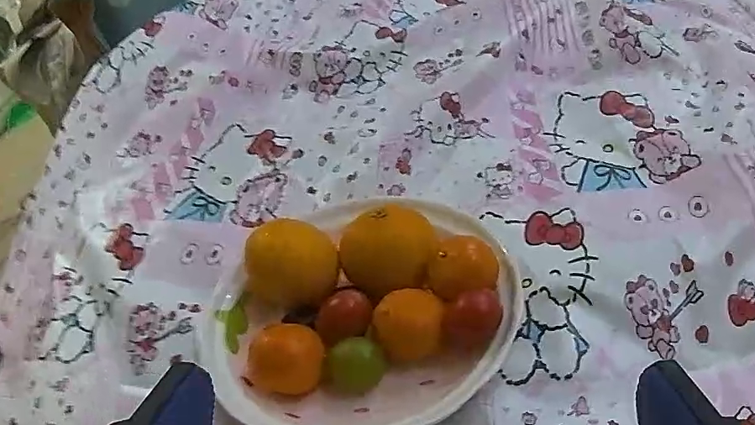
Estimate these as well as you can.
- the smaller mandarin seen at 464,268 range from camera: 29.5 cm
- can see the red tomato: 1
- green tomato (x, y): 355,364
